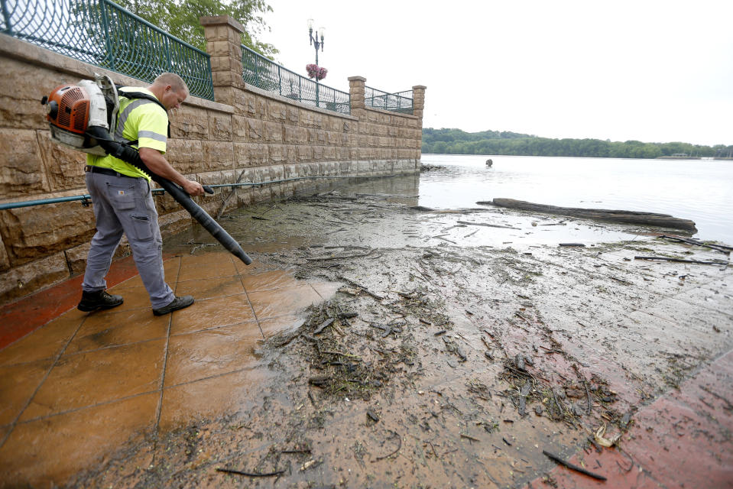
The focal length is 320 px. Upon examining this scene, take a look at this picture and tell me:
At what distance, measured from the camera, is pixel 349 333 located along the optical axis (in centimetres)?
247

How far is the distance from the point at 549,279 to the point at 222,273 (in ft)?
12.3

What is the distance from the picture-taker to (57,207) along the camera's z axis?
3.25 metres

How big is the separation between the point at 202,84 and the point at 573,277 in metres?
7.29

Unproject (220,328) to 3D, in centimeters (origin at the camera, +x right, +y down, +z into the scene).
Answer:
(-114, 66, 254)

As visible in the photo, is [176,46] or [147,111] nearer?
[147,111]

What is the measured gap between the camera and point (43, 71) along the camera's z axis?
3.04 metres

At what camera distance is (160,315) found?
270 centimetres

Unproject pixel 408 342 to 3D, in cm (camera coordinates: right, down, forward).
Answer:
(31, 72, 237)

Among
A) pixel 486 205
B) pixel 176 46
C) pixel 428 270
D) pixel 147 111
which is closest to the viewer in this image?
pixel 147 111

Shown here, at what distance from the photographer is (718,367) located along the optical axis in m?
2.16

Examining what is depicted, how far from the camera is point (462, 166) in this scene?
3434 centimetres

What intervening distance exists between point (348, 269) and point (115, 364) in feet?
7.58

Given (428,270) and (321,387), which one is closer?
(321,387)

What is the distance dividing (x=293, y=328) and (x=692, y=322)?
3370 millimetres

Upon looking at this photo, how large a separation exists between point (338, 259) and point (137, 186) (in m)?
2.32

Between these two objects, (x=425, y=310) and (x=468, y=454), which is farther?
(x=425, y=310)

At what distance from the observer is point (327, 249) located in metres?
4.64

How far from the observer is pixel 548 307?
9.82ft

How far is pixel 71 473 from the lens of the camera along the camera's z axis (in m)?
1.40

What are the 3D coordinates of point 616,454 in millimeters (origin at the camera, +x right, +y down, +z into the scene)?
(1182, 992, 1534)

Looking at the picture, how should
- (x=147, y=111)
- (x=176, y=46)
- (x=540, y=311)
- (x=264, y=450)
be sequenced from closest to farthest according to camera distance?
(x=264, y=450) < (x=147, y=111) < (x=540, y=311) < (x=176, y=46)

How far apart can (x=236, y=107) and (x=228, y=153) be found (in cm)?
108
